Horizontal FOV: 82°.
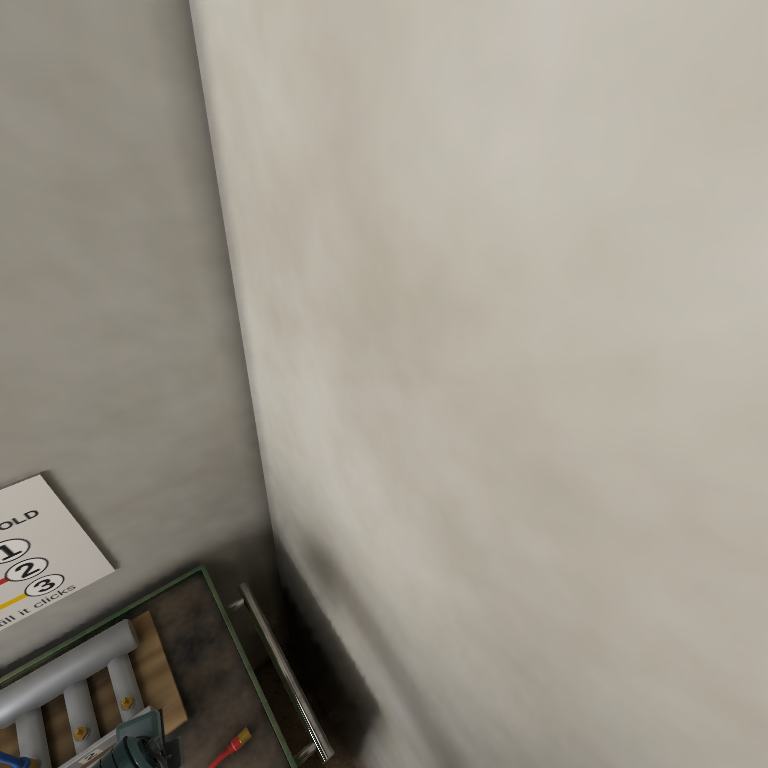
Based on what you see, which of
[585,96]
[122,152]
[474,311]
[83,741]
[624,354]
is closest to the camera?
[585,96]

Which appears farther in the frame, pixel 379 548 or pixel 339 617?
pixel 339 617

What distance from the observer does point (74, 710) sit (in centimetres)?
69.0

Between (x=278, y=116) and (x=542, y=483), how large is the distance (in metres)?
0.317

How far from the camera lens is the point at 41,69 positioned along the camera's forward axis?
0.348m

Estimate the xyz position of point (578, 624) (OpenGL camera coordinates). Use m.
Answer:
(0.117, -0.144, -0.262)

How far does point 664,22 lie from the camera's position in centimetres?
13.0

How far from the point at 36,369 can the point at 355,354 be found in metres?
0.382

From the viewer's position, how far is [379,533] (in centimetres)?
47.5

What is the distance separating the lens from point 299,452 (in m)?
0.611

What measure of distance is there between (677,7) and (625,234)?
0.210ft

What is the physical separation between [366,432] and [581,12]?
32.1cm

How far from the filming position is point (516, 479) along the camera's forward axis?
25.9 cm

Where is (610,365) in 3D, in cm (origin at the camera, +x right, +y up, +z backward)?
(9.5, 0.8, -18.4)

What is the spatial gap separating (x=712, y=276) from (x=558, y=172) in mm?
68

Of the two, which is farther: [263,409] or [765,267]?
[263,409]

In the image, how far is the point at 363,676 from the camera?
81.3 centimetres

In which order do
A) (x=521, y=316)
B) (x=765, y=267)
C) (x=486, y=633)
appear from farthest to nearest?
(x=486, y=633)
(x=521, y=316)
(x=765, y=267)

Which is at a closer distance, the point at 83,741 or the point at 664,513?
the point at 664,513

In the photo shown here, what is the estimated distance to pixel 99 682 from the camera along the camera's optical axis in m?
0.744

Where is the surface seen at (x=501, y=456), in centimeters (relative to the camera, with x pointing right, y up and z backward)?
(7.1, -4.4, -26.3)

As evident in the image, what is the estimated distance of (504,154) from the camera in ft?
0.617

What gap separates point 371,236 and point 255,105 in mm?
169
